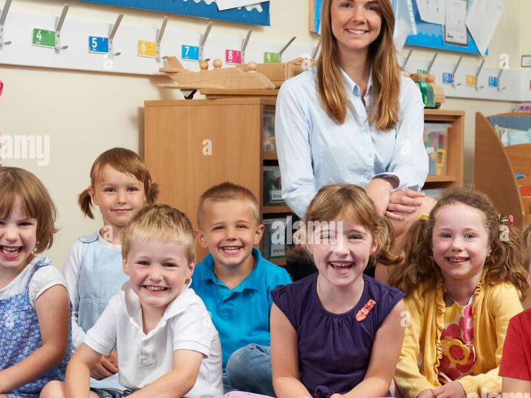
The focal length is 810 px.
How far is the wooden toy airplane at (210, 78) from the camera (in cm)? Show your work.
Edges: (159, 84), (276, 90)
Physical size: about 35.1 cm
Size in pixels = sqrt((276 - 159)^2 + (90 - 84)^2) = 117 px
Depth = focal length * physical size / size in pixels = 810 * 35.1 / 117 = 243.0 cm
